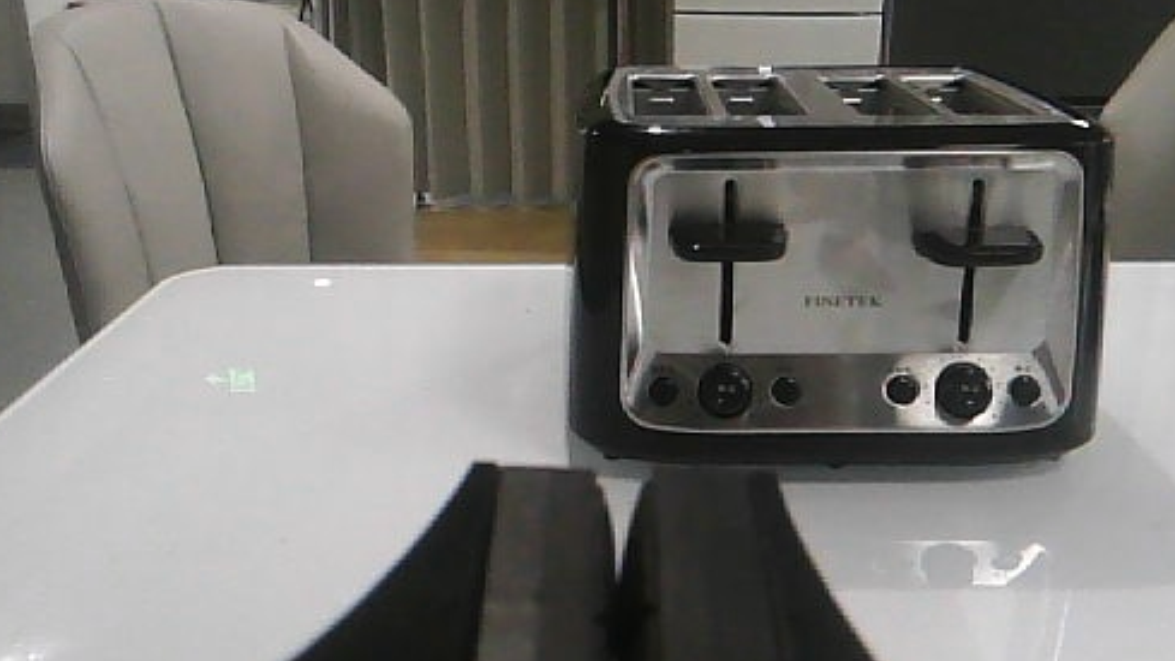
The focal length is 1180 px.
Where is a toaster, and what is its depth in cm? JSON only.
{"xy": [839, 265], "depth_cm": 56.0}
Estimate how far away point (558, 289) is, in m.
0.88
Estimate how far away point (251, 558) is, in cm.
51.7
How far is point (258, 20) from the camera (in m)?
1.61
